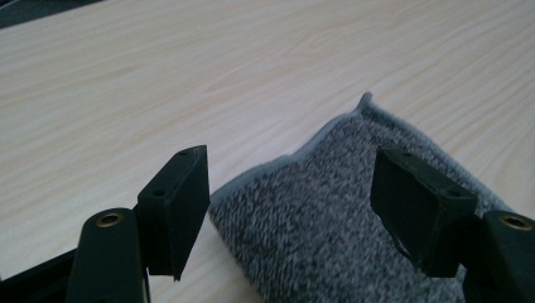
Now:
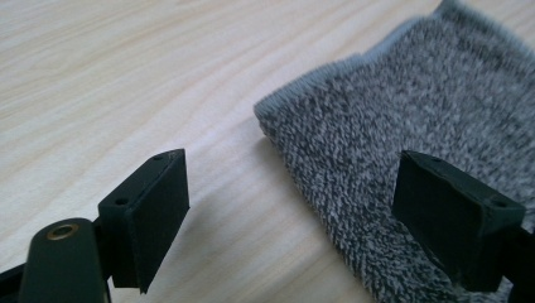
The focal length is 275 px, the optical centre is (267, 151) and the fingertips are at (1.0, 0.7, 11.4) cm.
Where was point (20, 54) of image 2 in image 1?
[87, 133]
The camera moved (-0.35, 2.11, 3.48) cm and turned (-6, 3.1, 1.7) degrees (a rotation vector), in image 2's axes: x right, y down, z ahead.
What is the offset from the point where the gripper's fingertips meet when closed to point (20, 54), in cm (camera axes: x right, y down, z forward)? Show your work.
Same point in image 1: (87, 133)
Lens distortion: small
Without the rotation = (87, 133) rotated by (6, -3.1, -1.7) degrees = (62, 108)
Shift in y = 108 - 54 = 54 px
Pixels from centre = 108 - 151 = -43 px
Depth = (focal length * move down - pixels from centre * move ahead) / shift = (275 * 2.11 - (-43) * 3.48) / 54 = (580.25 - (-149.64)) / 54 = 729.89 / 54 = 13.5 cm
Right of the camera = (x - centre x) * depth / focal length = (20 - 267) * 13.5 / 275 = -12.1 cm
Down from the camera = (y - centre y) * depth / focal length = (54 - 151) * 13.5 / 275 = -4.8 cm
Offset = (right, down, depth) - fingertips = (-12.1, -4.8, 13.5) - (1.0, 0.7, 11.4) = (-13.1, -5.5, 2.1) cm
Is that point where the fingertips would close? no
